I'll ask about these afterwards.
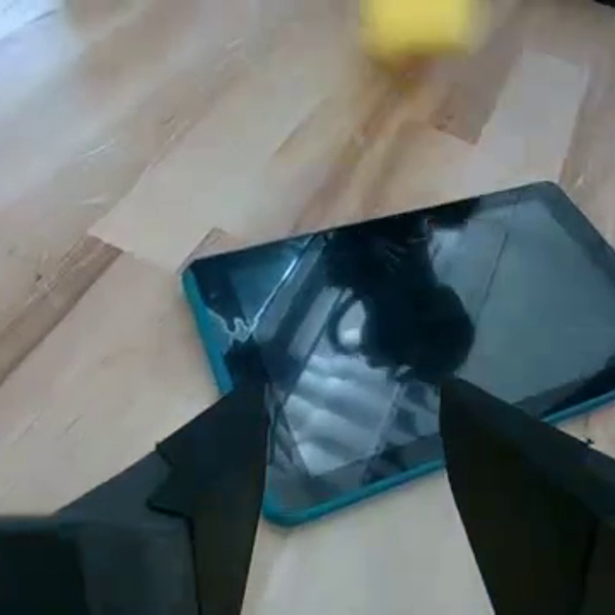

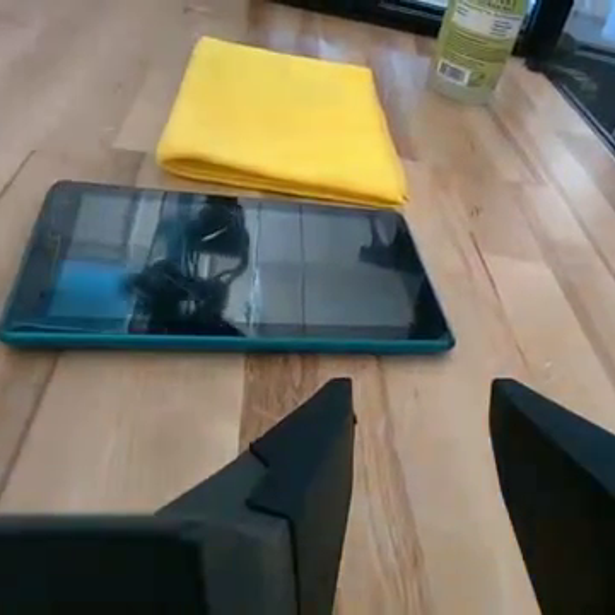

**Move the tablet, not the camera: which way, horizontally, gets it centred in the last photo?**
right

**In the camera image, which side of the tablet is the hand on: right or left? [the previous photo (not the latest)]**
left

